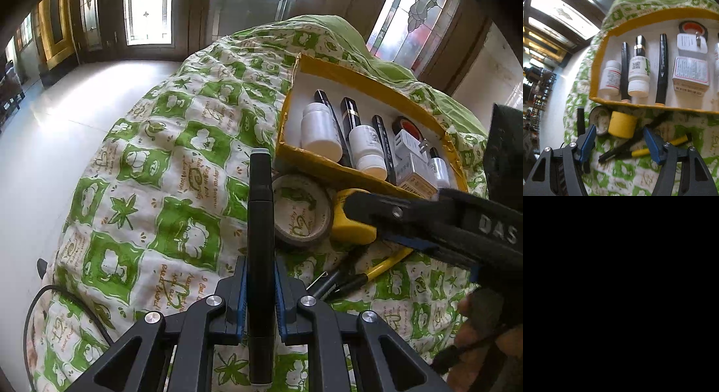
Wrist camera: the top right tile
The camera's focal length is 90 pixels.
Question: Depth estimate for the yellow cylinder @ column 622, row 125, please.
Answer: 11.8 cm.

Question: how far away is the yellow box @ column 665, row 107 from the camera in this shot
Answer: 8.3 cm.

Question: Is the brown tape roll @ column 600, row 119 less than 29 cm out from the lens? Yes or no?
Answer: Yes.

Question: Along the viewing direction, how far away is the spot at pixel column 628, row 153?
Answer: 12.8 cm.

